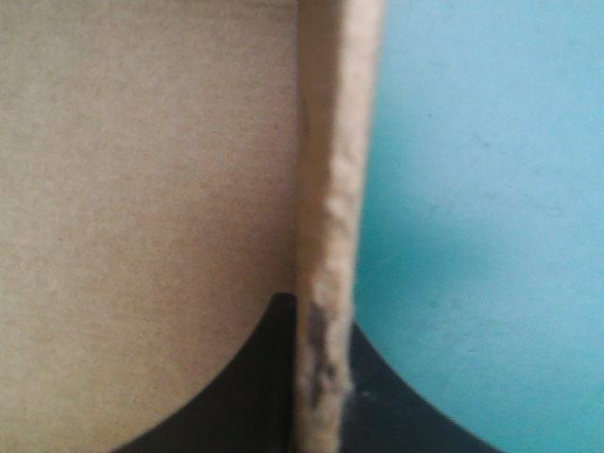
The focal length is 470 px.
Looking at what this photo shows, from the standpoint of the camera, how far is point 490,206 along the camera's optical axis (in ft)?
0.497

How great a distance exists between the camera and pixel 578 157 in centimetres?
14.6

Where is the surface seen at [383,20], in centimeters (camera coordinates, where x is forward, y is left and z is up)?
(14.7, -2.6, 5.8)

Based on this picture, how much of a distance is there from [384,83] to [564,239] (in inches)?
3.00

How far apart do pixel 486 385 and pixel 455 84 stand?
0.102m

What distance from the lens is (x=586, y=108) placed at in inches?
5.65

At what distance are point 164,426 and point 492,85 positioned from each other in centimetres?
13.2

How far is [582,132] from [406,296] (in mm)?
75

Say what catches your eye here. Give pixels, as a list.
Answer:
- raised wall [334, 189]

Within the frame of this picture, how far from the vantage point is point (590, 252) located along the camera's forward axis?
15.0 cm

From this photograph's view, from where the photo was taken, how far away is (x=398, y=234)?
0.156 meters

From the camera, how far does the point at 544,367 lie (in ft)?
0.517

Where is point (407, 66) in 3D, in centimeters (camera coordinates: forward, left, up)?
(14.8, -3.4, 4.4)

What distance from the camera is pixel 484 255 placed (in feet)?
0.505

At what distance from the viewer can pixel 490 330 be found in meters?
0.158
